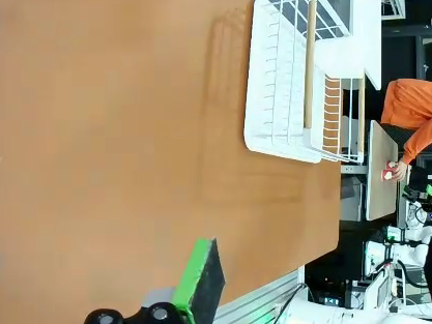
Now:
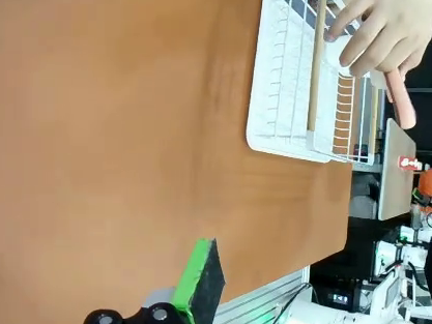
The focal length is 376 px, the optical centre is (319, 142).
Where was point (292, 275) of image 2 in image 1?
[289, 276]
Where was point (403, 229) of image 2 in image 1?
[390, 229]
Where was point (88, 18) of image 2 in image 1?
[96, 21]
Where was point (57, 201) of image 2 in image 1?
[70, 202]
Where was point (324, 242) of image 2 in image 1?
[318, 241]
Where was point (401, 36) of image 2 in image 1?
moved
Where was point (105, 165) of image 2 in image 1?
[114, 165]
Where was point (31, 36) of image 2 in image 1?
[42, 38]
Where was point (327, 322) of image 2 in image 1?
[327, 319]
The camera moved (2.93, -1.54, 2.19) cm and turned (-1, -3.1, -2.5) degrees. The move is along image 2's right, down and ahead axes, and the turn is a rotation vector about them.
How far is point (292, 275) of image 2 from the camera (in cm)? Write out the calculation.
Match in image 1: (289, 276)
Lens distortion: too large to triangulate
Depth ≈ 109.2 cm
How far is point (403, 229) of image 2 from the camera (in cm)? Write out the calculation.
Match in image 1: (390, 229)
Lens distortion: small
Corrected for the turn = (390, 229) rotated by (1, 3.1, 2.5) degrees = (407, 227)
Parallax in x = 407 − 403 = 4 px, too small to triangulate
Depth ≈ 281.7 cm
